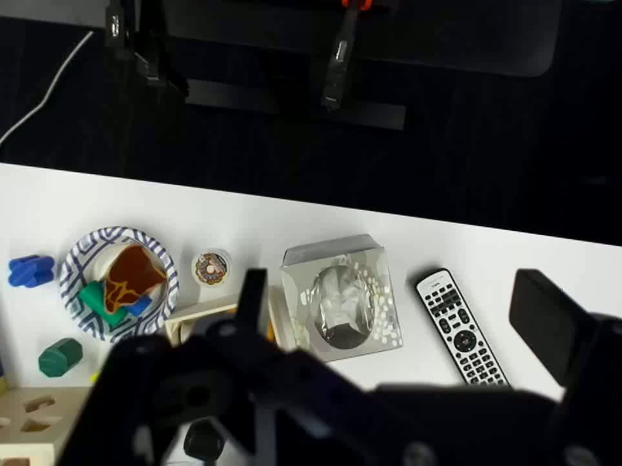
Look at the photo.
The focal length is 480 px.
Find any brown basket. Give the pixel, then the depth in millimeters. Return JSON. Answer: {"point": null, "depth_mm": null}
What's the camera depth reading for pixel column 481, row 320? I need it in millimeters. Roughly is fine. Return JSON. Answer: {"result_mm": 632}
Do you think pixel column 19, row 101 or pixel column 296, row 272 is closer to the camera? Return JSON. Answer: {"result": "pixel column 296, row 272"}
is the camera less than 1000 millimeters away from the remote control
Return JSON. Answer: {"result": true}
At which pixel can you see the grey tissue box, and how far away, in millimeters? Return JSON. Answer: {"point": [300, 291], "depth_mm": 505}
